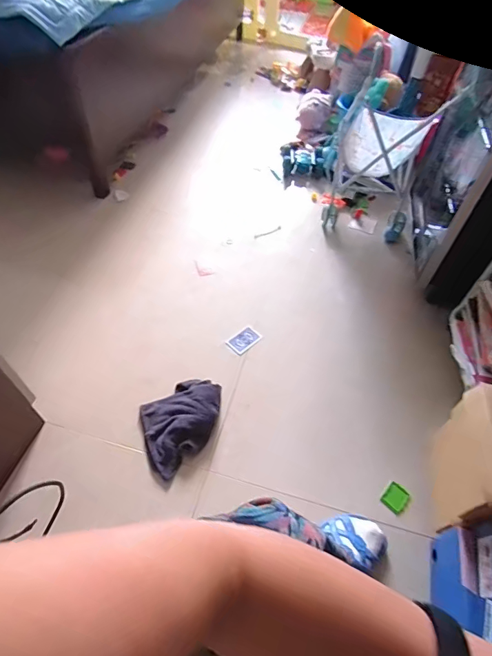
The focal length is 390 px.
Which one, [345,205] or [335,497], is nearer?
[335,497]

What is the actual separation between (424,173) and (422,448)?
0.942m

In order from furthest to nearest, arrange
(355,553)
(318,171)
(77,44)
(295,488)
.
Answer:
(318,171) > (77,44) > (295,488) > (355,553)

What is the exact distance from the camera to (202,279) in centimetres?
119.4

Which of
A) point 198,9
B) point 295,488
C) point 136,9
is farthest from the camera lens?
point 198,9

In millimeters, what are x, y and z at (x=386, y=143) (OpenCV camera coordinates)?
(415, -546, 1160)

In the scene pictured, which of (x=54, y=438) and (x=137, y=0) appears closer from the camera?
(x=54, y=438)

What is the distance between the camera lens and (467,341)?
94.1cm

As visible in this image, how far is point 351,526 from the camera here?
0.765 meters

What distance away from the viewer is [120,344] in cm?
110.1

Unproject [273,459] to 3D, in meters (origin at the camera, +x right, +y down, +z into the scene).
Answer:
(0.059, 0.286, 0.848)

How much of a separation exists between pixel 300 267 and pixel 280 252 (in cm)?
8.7

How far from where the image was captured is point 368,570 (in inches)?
28.54

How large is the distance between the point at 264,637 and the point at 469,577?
0.518 metres

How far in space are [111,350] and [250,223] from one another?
2.121ft

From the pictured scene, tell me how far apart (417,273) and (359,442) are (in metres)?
0.551

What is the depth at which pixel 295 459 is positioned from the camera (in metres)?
0.840

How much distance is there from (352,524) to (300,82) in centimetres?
214.4

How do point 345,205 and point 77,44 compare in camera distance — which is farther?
point 345,205

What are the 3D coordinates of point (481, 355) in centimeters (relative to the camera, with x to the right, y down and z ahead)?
(53.6, 6.2, 89.3)

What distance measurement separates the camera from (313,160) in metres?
1.579

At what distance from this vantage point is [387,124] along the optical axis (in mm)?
1116

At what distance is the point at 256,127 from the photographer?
1813mm
